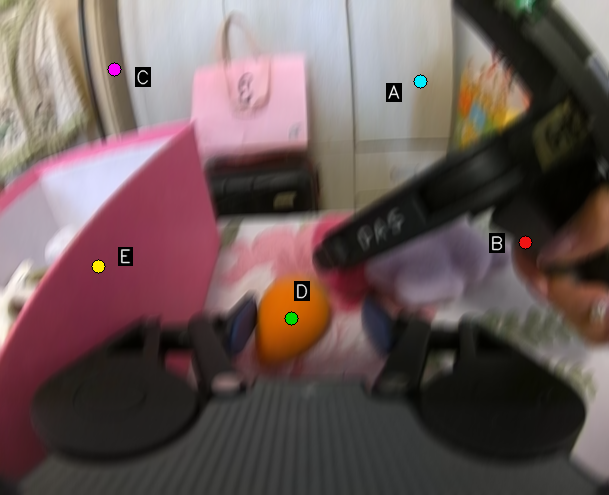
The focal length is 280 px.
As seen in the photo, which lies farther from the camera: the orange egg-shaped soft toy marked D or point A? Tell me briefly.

Point A is deeper.

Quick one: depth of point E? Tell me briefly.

I'd say 0.082 m.

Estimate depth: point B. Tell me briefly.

I'd estimate 0.097 m.

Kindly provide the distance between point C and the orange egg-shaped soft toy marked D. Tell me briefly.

1.165 m or so.

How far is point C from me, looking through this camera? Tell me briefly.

Looks like 0.756 m.

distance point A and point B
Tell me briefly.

~0.862 m

